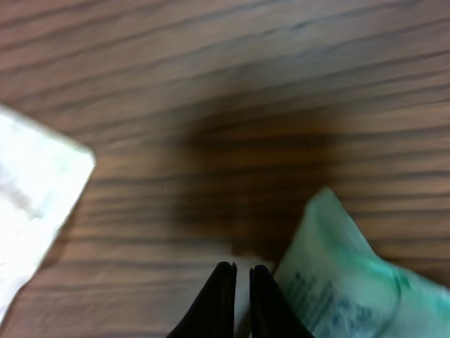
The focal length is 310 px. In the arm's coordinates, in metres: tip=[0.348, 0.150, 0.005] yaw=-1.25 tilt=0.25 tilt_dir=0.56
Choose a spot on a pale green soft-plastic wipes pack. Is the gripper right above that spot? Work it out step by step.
Pale green soft-plastic wipes pack: at (356, 297)
Where the gripper would land: (246, 259)
Offset right in the picture ≈ 0.037 m
Offset up in the picture ≈ -0.009 m
Picture right, in the arm's axes = (cos(yaw), sin(yaw)) = (cos(-1.25), sin(-1.25)) = (0.315, -0.949)
Picture up, in the arm's axes = (-sin(yaw), cos(yaw)) = (0.949, 0.315)
Move = offset right × picture right + offset up × picture up = 0.037 × (0.315, -0.949) + (-0.009) × (0.949, 0.315) = (0.003, -0.038) m
Target = tip + move = (0.348, 0.150) + (0.003, -0.038) = (0.351, 0.112) m
Distance to move = √(0.003² + (-0.038)²) = 0.038 m
Lined up (within 0.02 m)? 0.038 ≥ 0.02, so no
